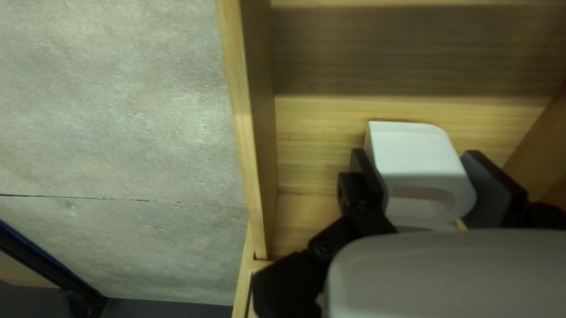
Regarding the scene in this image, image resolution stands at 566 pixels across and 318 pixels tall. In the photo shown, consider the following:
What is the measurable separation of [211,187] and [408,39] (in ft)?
0.607

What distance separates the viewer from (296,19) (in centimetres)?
14.2

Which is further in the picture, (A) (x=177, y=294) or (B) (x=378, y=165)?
(A) (x=177, y=294)

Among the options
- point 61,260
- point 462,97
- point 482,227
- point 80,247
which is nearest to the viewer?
point 482,227

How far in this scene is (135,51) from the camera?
0.563 ft

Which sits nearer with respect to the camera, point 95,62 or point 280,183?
point 95,62

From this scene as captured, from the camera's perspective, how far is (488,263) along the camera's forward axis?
7.2 cm

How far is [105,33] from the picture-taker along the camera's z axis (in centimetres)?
16.5

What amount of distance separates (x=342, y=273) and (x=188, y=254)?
33.8cm

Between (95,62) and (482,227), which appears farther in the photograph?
(95,62)

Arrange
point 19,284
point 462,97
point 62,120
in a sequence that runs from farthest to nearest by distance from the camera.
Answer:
1. point 19,284
2. point 62,120
3. point 462,97

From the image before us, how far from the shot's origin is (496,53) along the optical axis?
0.145 meters

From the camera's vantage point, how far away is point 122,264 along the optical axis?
1.361 ft

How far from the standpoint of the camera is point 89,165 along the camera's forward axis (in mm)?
255

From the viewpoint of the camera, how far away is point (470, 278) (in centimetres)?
6.9

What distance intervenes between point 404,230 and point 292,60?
0.338ft

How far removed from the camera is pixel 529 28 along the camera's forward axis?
0.447 ft

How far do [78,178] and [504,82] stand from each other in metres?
0.311

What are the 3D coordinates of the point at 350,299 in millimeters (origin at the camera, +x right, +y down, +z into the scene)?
(14, 30, 67)

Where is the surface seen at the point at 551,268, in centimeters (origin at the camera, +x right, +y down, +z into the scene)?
(6.0, 2.4, 7.0)

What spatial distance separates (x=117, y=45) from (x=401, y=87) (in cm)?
15.2

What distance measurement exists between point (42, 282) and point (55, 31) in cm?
50.5

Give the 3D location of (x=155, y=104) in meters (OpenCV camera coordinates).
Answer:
(-0.081, -0.035, 0.199)
